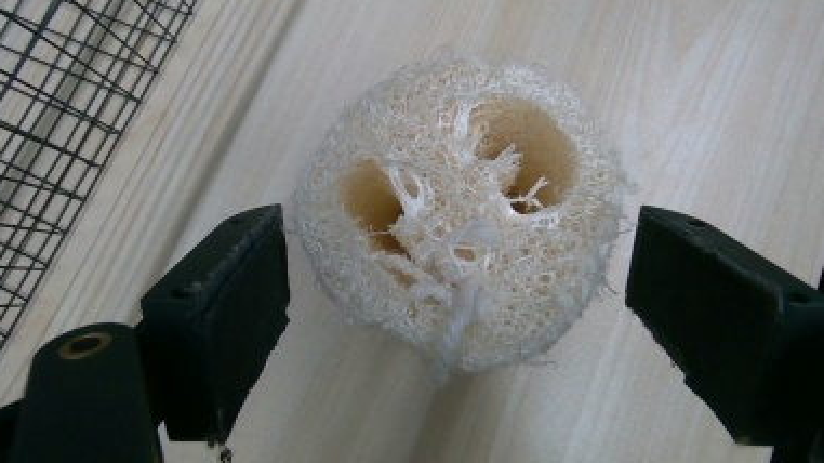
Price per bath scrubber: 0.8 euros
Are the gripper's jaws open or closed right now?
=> The jaws are open, with one on either side of the pale round object.
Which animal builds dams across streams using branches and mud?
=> Beavers build dams across streams using branches and mud.
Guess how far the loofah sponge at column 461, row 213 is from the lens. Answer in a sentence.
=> The z-distance from the camera to the loofah sponge at column 461, row 213 is 3.4 inches.
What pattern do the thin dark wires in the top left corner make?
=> Grid
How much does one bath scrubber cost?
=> One bath scrubber costs 0.8 euros.
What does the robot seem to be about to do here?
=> Pick up the loofah
